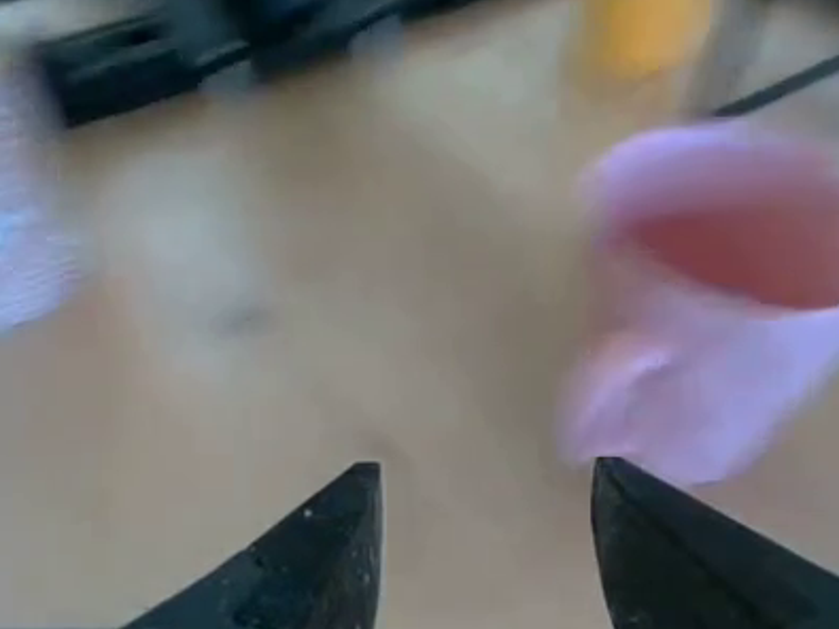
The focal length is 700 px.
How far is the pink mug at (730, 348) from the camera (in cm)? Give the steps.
Real size ≈ 11.7 cm
Edges: (716, 478), (755, 130)
Size in the image = √((755 - 716)² + (478 - 130)²) = 350 px
Depth = focal length × real size / size in the image = 700 × 11.7 / 350 = 23.4 cm
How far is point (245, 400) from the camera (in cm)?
27.5
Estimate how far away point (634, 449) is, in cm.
23.8
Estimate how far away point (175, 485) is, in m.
0.250
